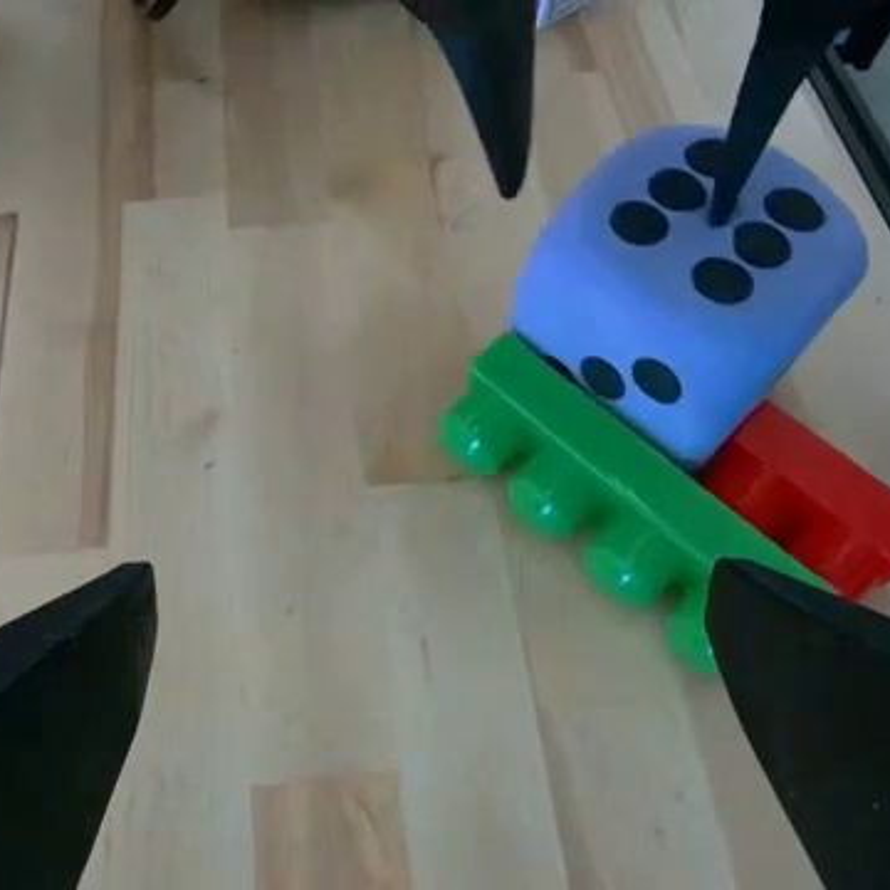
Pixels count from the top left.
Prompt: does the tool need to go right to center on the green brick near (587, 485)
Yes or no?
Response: yes

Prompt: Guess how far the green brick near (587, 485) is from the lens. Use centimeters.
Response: 25.2 cm

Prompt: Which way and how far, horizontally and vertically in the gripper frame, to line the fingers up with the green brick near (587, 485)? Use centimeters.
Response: right by 5.9 cm, down by 4.0 cm

